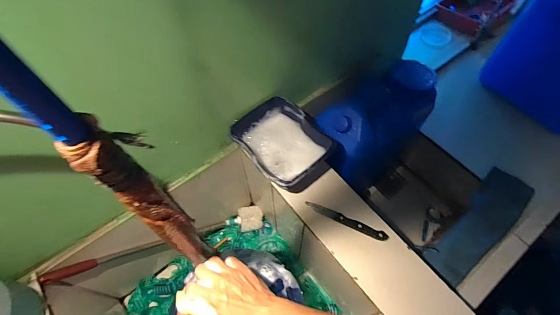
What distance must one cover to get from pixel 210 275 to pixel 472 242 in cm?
67.8

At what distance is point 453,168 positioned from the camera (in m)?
1.052

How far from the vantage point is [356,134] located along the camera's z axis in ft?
2.431

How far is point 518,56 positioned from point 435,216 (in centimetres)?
54.8

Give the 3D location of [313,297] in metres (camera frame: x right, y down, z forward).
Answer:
(0.099, 0.414, 0.931)

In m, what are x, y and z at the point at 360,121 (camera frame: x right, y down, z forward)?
(0.190, -0.086, 0.747)

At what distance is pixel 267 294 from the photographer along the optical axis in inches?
18.04

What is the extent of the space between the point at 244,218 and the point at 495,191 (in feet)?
2.404

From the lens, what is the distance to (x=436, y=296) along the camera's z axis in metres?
0.590

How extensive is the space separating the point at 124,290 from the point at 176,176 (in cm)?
47.3

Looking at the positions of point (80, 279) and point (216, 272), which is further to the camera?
point (80, 279)

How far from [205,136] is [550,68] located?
97.9cm

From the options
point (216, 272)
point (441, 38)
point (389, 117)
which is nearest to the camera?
point (216, 272)

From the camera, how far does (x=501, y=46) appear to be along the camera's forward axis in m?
0.983

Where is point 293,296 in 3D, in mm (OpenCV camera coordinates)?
(26, 264, 595)

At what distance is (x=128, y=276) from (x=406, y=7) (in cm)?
112.7

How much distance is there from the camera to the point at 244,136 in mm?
744

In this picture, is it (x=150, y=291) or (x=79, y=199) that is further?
(x=150, y=291)

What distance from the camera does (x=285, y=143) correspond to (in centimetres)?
72.9

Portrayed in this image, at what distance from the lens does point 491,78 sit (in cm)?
104.2

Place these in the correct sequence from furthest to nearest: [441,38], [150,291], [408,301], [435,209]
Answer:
[441,38], [435,209], [150,291], [408,301]

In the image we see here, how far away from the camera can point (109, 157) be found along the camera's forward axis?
0.226 metres

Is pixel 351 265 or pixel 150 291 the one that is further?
pixel 150 291
